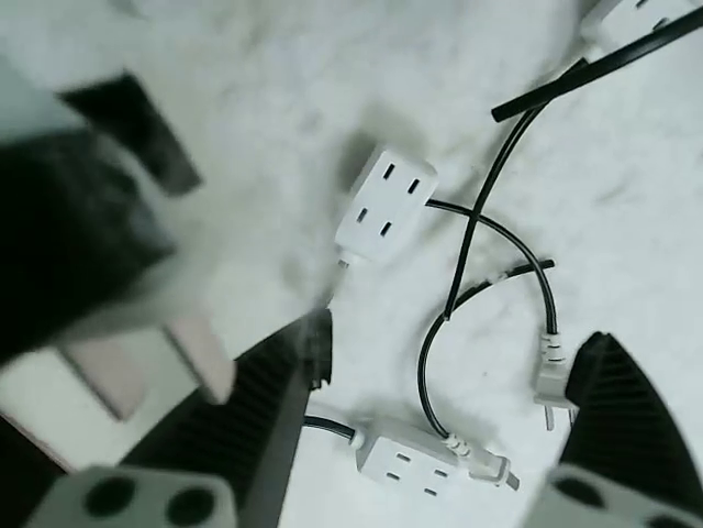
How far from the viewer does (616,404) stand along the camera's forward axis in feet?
0.314

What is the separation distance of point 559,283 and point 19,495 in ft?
0.997

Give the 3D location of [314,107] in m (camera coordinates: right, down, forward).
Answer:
(-0.020, -0.069, 0.219)

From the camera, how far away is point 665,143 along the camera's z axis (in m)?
0.234

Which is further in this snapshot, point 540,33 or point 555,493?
point 540,33

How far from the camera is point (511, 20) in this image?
214mm

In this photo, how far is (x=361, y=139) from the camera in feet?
0.733

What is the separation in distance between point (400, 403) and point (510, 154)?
13.7cm

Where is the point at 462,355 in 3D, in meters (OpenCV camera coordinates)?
(0.053, 0.047, 0.256)

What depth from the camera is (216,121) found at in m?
0.218

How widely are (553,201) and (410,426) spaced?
13.7 centimetres

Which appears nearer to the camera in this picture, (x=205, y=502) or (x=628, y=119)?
(x=205, y=502)

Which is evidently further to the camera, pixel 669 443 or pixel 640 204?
pixel 640 204

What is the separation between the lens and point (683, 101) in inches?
9.01

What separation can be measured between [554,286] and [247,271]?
15.2 cm

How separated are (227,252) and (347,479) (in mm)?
140

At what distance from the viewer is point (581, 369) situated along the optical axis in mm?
112

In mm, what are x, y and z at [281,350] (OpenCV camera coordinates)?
(-18, 19, 112)

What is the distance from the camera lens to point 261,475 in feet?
0.281

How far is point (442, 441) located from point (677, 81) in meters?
0.208

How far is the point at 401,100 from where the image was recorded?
0.722 feet
